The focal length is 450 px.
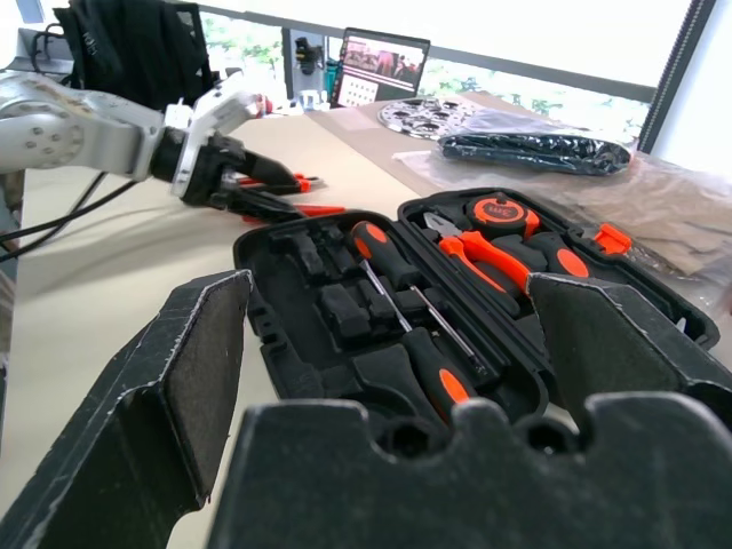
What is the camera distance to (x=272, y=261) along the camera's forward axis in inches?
14.83

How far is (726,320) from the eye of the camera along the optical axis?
346mm

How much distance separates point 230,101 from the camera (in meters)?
0.39

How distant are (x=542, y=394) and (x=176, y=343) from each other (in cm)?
24.0

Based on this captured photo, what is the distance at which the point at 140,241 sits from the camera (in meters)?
0.42

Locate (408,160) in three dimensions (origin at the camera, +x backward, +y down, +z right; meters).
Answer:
(-0.608, -0.148, 0.069)

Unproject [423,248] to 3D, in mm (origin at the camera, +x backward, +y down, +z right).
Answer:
(-377, -18, 55)

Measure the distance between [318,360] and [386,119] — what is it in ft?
1.82

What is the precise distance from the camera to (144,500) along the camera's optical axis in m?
0.06

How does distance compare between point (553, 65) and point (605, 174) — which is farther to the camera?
point (553, 65)

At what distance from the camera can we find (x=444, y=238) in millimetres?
384

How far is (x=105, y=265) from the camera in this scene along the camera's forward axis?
0.39 meters

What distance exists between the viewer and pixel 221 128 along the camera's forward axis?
1.320ft

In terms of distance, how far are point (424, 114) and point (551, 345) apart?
0.73 metres

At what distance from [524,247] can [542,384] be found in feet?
0.49

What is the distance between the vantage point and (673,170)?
527 millimetres

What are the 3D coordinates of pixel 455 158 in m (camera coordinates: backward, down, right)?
(-0.582, -0.144, 0.126)

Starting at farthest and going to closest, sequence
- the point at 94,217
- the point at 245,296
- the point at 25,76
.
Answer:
the point at 94,217
the point at 25,76
the point at 245,296

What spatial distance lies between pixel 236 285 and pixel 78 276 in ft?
1.14

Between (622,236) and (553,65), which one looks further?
(553,65)

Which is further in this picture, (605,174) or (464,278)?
(605,174)

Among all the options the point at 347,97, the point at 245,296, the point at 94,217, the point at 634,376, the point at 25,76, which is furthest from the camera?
the point at 347,97

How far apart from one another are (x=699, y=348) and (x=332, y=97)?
118.5cm
